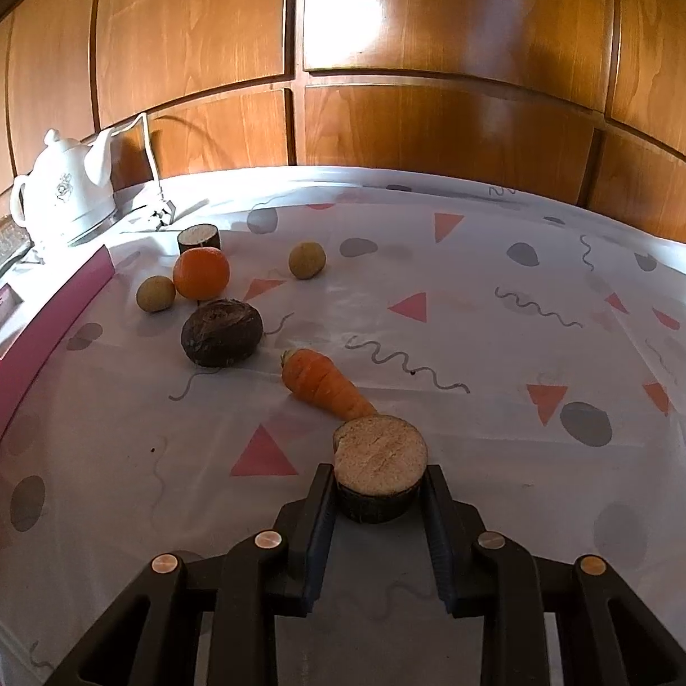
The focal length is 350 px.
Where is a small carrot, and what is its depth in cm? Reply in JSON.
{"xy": [315, 381], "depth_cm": 14.4}
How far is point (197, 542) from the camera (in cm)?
10.2
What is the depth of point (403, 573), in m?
0.10
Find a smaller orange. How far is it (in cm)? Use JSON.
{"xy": [203, 269], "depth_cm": 19.0}
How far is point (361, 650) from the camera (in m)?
0.08
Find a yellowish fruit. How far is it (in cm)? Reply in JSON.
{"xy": [155, 294], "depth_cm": 18.8}
